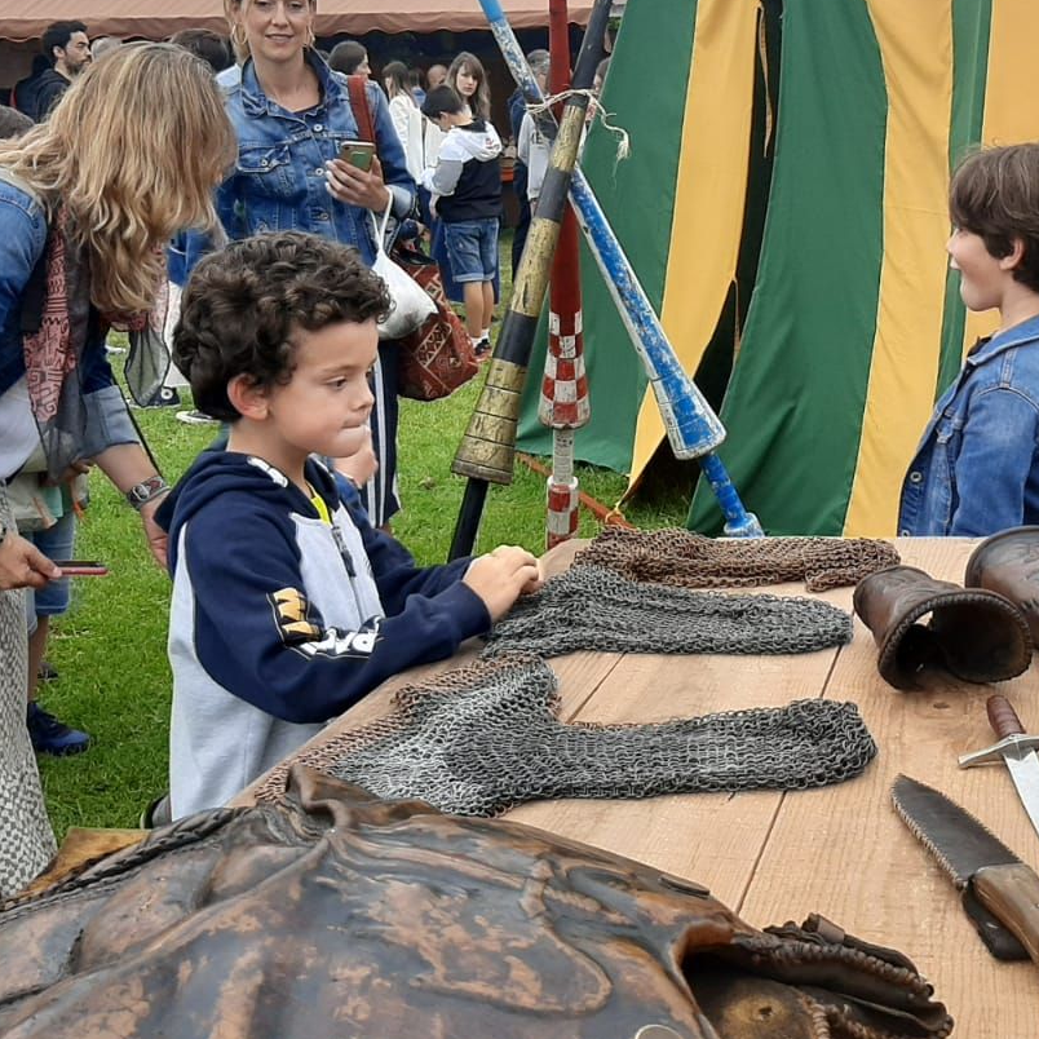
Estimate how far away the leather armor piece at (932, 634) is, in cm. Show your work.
Edge pixels: (857, 618), (1024, 619)
Actual size ≈ 21.5 cm
Apparent size = √((1024 − 857)² + (619 − 618)²) = 167 px
Focal length ≈ 1600 px
Distance = focal length × actual size ÷ apparent size = 1600 × 21.5 ÷ 167 = 206.0 cm
